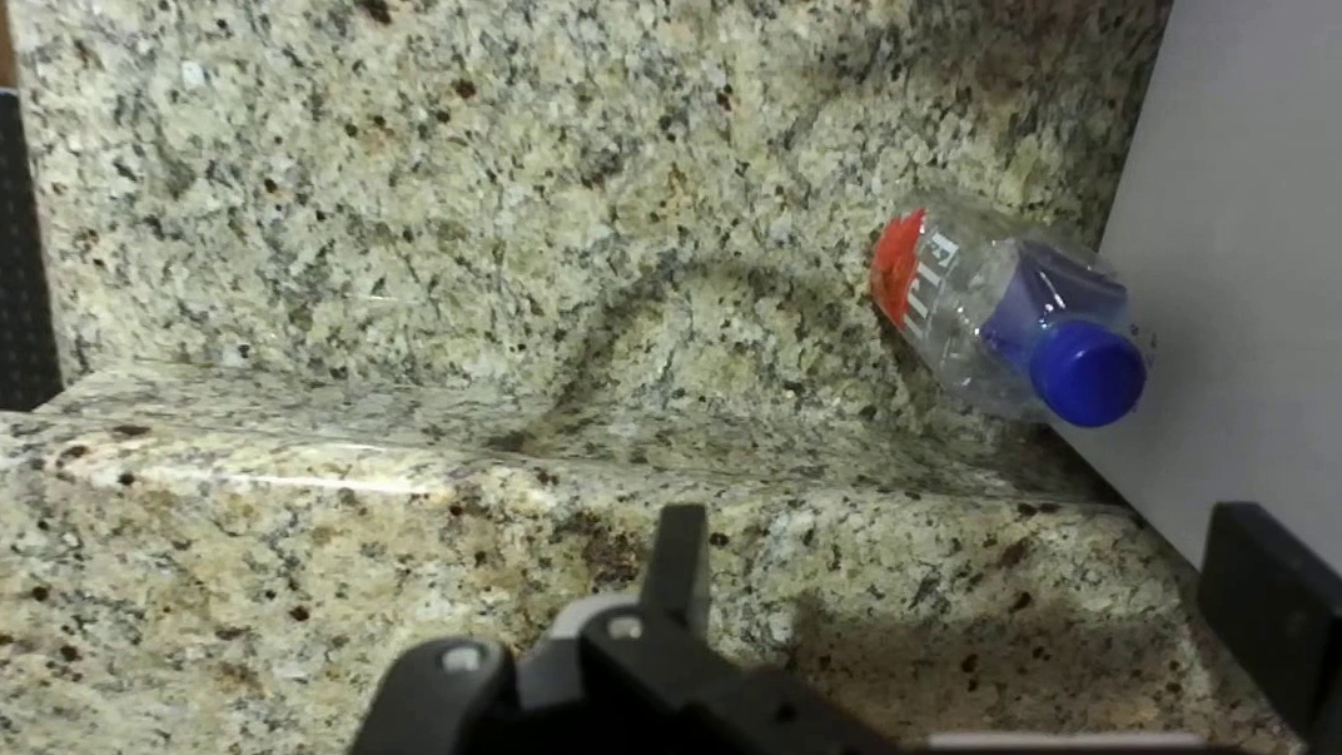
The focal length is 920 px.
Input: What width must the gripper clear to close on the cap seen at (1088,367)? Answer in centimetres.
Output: 3.4
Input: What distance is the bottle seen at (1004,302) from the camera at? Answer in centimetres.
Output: 30.1
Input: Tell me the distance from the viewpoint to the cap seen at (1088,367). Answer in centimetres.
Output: 27.3
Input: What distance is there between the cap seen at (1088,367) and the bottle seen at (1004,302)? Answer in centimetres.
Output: 4.1
